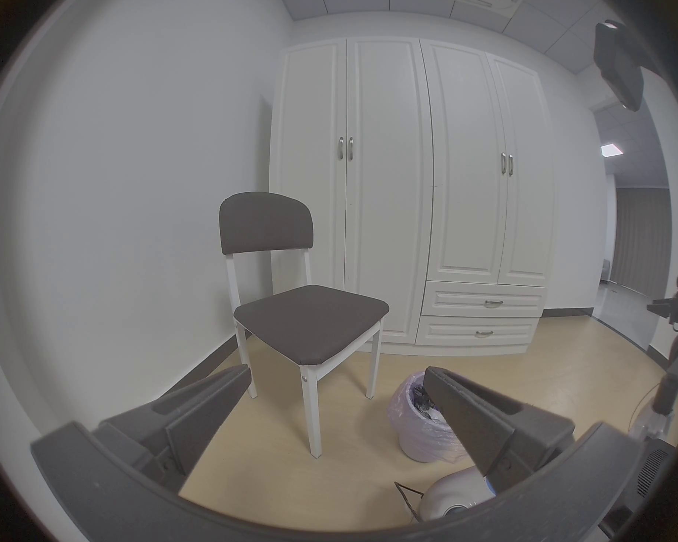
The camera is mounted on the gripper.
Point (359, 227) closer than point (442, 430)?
Nope
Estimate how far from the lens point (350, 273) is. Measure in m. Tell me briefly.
The range from the camera to point (350, 273) is 0.937 metres.
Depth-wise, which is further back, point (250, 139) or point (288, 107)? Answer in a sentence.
Between point (250, 139) and point (288, 107), the one lying at greater depth is point (250, 139).
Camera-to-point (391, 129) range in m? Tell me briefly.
Looking through the camera, point (391, 129) is about 0.751 metres away.
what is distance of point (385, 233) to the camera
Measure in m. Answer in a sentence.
The distance between the camera and point (385, 233) comes out to 0.866 metres.
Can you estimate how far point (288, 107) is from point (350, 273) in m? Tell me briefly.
The Euclidean distance from point (350, 273) to point (288, 107) measures 0.929 metres.
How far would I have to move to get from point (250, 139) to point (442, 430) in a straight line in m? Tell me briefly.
The estimated distance from point (442, 430) to point (250, 139) is 1.562 metres.
